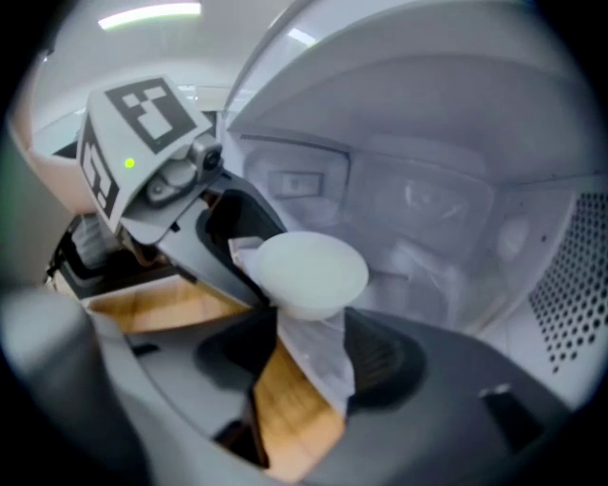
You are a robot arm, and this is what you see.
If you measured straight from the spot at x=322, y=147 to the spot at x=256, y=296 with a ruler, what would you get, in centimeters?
roughly 26.2 cm
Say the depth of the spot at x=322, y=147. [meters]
roughly 0.238 m
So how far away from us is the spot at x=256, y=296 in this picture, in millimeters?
roughly 104 mm
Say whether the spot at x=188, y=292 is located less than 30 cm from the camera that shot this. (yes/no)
yes
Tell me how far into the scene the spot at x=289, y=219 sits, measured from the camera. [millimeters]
roughly 291 mm
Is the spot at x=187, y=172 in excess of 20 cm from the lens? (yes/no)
no
